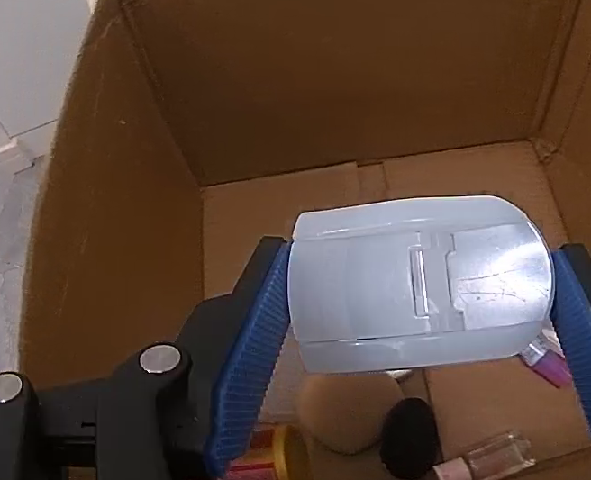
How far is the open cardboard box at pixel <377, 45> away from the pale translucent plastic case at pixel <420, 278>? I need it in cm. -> Approximately 25.1 cm
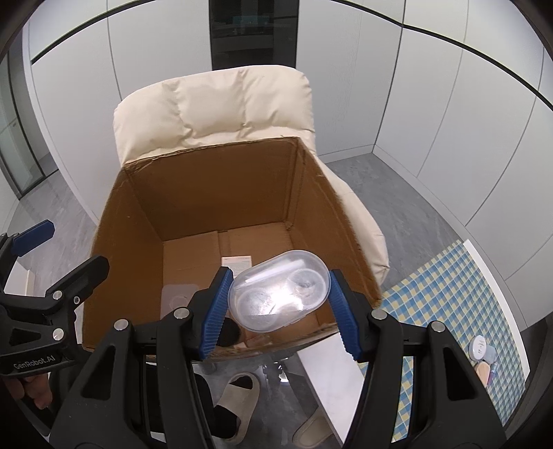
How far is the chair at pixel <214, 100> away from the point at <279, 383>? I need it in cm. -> Approximately 88.2 cm
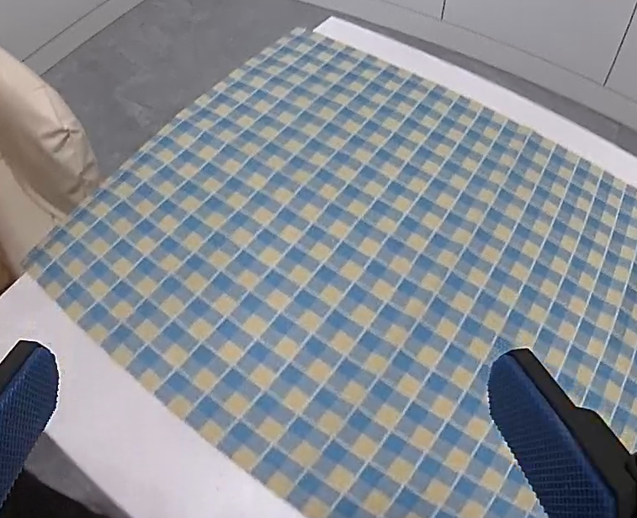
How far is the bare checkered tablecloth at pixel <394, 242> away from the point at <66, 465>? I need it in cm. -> Approximately 65.6 cm
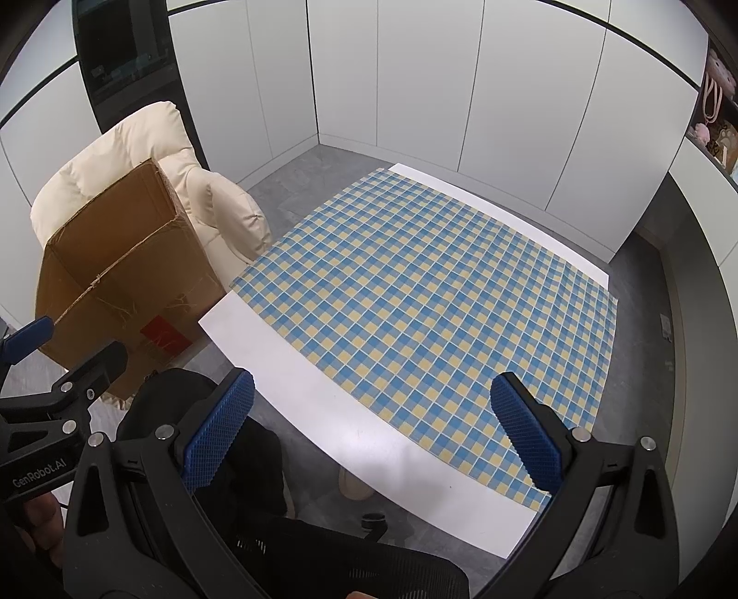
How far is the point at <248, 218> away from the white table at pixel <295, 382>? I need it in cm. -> Approximately 29.0 cm
